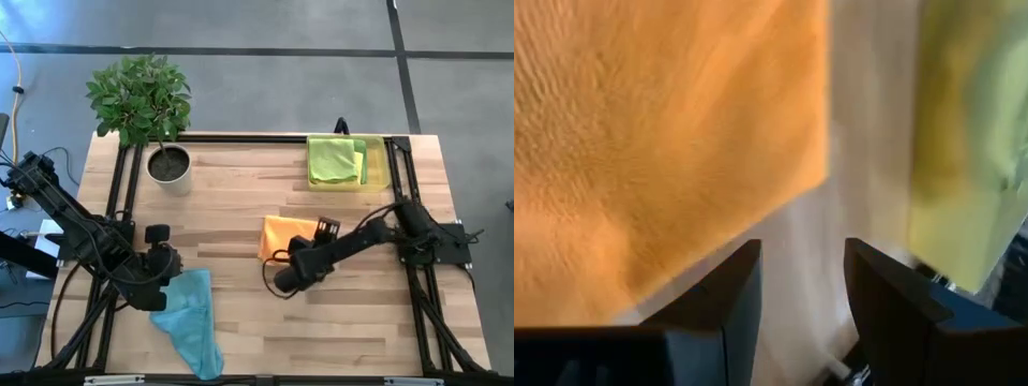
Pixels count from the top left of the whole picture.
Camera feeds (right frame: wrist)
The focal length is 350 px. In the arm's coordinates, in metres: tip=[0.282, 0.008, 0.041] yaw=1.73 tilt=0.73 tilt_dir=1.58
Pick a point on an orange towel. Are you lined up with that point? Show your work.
Orange towel: at (608, 140)
Going straight down, the gripper lands at: (724, 203)
Offset right in the picture ≈ -0.037 m
Offset up in the picture ≈ 0.032 m
Picture right, in the arm's axes = (cos(yaw), sin(yaw)) = (cos(1.73), sin(1.73)) = (-0.159, 0.987)
Picture up, in the arm's axes = (-sin(yaw), cos(yaw)) = (-0.987, -0.159)
Move = offset right × picture right + offset up × picture up = -0.037 × (-0.159, 0.987) + 0.032 × (-0.987, -0.159) = (-0.026, -0.042) m
New position = tip + move = (0.282, 0.008) + (-0.026, -0.042) = (0.256, -0.034) m
Length of the move = √((-0.026)² + (-0.042)²) = 0.049 m
Lined up (within 0.02 m)? 0.049 ≥ 0.02, so no
